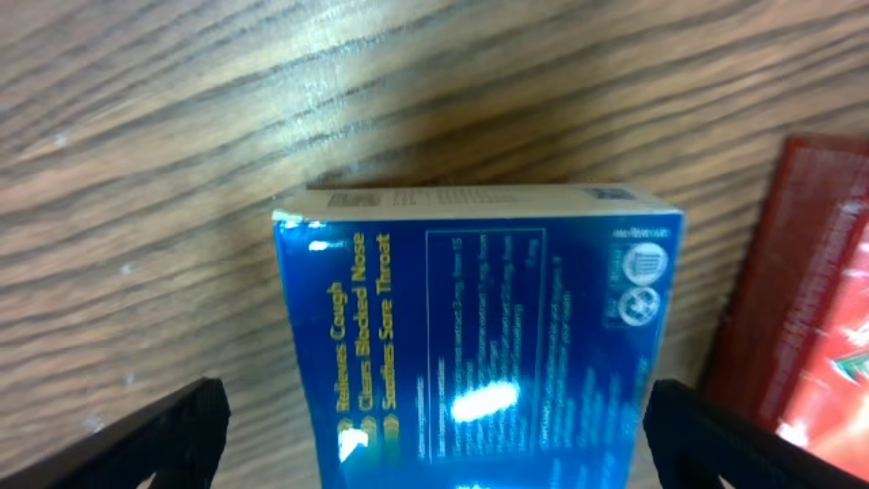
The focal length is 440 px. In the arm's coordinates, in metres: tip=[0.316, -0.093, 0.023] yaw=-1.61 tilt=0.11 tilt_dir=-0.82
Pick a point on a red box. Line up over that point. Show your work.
Red box: pixel (789, 366)
Spot straight below the gripper: (429, 404)
Offset right in the picture: about 0.090 m
Offset up in the picture: about 0.000 m
Picture right, in the arm's axes = (cos(yaw), sin(yaw)) = (cos(-1.61), sin(-1.61)) = (-0.039, -0.999)
Picture up, in the arm's axes = (-sin(yaw), cos(yaw)) = (0.999, -0.039)
Move = offset right * picture right + offset up * picture up = 0.090 * (-0.039, -0.999) + 0.000 * (0.999, -0.039) = (-0.004, -0.090) m
New position = tip + move = (0.316, -0.093) + (-0.004, -0.090) = (0.312, -0.183) m
Length of the move = sqrt((-0.004)^2 + (-0.090)^2) = 0.090 m
Already lined up (within 0.02 m)? 0.090 >= 0.02, so no
